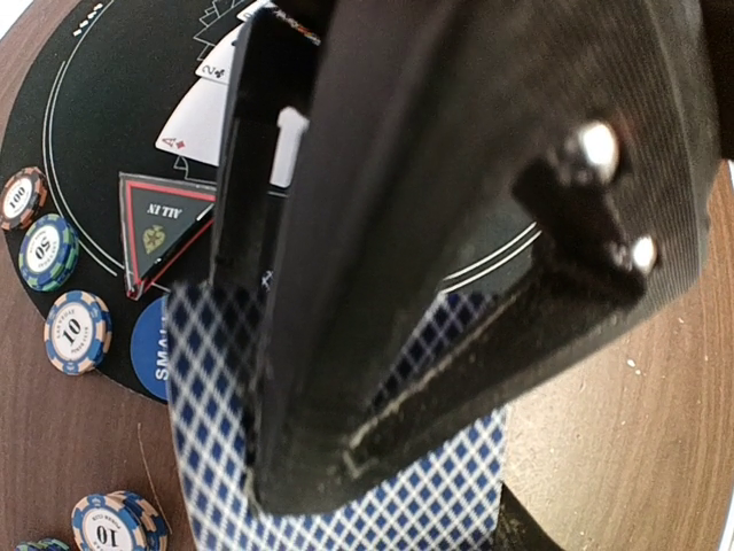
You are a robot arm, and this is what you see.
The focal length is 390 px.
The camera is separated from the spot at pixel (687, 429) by 16.8 cm.
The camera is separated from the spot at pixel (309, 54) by 7.0 cm.
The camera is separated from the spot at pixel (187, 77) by 19.2 cm.
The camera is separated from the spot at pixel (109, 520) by 11.8 cm.
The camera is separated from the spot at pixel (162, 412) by 15.1 cm.
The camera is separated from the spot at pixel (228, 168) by 7.3 cm.
